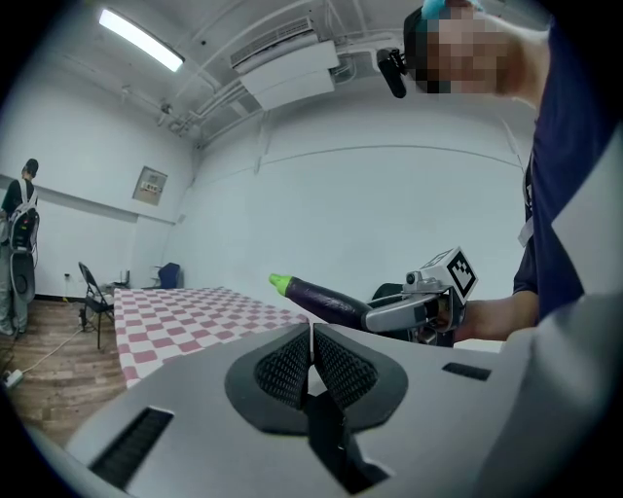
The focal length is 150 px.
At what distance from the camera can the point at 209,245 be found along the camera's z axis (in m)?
1.480

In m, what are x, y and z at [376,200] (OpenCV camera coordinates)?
(0.442, -0.323, 0.907)

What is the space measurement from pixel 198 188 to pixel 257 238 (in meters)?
1.568

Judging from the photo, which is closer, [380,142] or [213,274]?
[380,142]

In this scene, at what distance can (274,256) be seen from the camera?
3.723 feet

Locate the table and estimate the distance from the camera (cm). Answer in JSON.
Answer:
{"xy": [186, 311], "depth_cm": 67.4}

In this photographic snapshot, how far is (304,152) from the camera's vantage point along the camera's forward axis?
1153mm

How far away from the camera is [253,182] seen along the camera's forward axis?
132.0cm

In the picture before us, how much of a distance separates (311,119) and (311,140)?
0.317m

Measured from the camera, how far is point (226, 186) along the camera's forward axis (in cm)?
148.9

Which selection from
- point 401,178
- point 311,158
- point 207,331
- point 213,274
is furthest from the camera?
point 213,274

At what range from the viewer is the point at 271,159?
128.0 centimetres

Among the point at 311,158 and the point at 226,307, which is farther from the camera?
the point at 311,158

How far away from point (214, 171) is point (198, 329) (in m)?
1.959

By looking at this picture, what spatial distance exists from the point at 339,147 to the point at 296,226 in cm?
73.8

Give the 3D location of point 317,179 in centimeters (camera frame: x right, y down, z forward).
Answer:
(6.0, -54.1, 107.3)

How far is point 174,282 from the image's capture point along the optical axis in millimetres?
1496

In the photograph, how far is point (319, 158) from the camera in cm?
108.8

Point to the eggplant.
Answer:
(326, 298)
